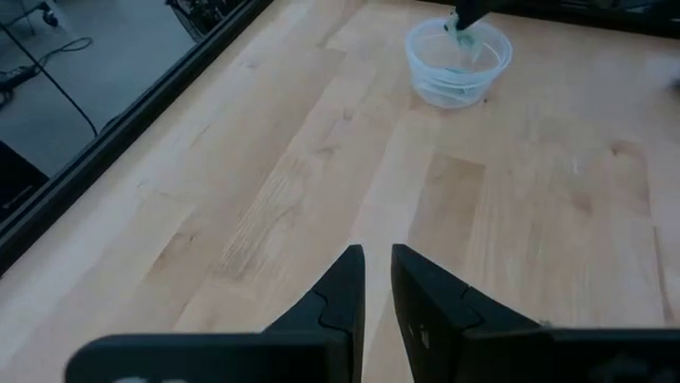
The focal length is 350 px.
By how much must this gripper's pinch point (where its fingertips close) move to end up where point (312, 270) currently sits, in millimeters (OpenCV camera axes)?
(-34, 41, 165)

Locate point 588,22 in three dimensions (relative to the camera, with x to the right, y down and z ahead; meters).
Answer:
(0.328, -0.230, 0.455)

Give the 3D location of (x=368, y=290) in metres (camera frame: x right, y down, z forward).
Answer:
(0.019, 0.073, 0.264)

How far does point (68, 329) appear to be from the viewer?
0.840 feet

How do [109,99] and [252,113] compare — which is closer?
[252,113]

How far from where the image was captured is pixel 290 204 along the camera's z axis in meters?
0.312

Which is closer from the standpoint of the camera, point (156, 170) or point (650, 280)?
point (650, 280)

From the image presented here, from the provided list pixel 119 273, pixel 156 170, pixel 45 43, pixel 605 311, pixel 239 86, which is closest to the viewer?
pixel 605 311

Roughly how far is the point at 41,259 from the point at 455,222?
354 mm

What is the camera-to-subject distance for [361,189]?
0.318 meters

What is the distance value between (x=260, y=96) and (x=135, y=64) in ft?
6.770

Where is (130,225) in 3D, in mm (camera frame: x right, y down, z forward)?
(-191, 27, 307)

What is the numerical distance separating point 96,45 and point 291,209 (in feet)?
8.390

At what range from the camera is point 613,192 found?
0.305 metres

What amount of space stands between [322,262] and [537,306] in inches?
6.47

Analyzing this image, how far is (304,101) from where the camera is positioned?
0.391 metres

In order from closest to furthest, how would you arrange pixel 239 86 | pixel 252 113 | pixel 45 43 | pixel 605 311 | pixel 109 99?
1. pixel 605 311
2. pixel 252 113
3. pixel 239 86
4. pixel 109 99
5. pixel 45 43

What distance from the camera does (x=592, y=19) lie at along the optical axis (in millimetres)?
452

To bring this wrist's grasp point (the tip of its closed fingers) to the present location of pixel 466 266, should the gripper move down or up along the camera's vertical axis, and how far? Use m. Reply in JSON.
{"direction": "down", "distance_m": 0.037}

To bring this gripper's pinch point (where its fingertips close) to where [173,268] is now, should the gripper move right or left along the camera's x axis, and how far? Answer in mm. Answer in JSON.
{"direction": "left", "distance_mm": 149}

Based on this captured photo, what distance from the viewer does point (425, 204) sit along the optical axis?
30.6cm

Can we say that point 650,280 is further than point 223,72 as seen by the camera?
No

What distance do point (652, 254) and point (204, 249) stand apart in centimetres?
36.4

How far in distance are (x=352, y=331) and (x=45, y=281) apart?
0.332 metres

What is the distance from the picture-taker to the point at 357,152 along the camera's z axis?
1.131 ft

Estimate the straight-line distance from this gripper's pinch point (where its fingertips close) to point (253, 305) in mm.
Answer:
182

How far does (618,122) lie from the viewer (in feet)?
1.157
